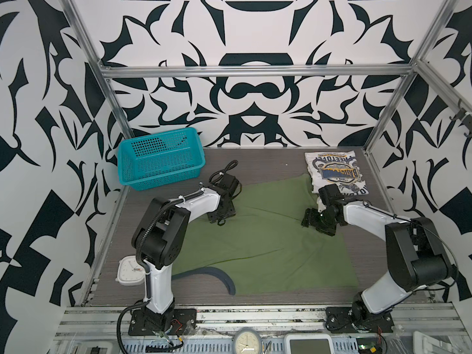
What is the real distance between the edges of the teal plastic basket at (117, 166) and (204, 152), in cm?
36.9
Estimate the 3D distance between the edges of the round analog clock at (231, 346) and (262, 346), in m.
0.084
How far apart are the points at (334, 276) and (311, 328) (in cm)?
18.3
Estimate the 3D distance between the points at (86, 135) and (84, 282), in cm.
52.4
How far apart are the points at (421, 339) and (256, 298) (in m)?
0.484
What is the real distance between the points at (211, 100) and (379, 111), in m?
0.765
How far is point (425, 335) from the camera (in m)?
0.718
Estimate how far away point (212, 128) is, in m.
1.184
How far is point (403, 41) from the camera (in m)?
0.887
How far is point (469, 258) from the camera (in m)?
0.718
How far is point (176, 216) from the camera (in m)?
0.522
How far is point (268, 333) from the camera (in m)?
0.735
